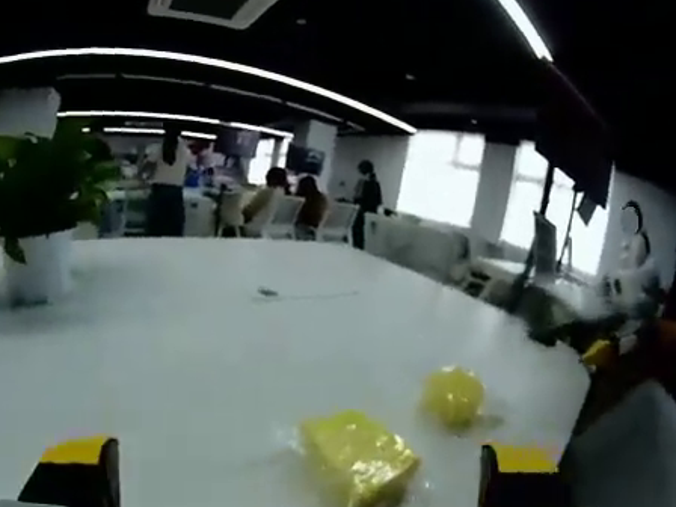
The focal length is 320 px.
Behind the round block @ (453, 394), at a greater camera distance, sits the spot at (390, 192), by 5.699 metres.
For the spot at (540, 157) versus the spot at (190, 485), closer to the camera is the spot at (190, 485).
Of the square block @ (355, 456) and the white table @ (148, 355), the lower depth value goes to the square block.
The estimated depth of the spot at (337, 248) from the camera is 1.350 metres.
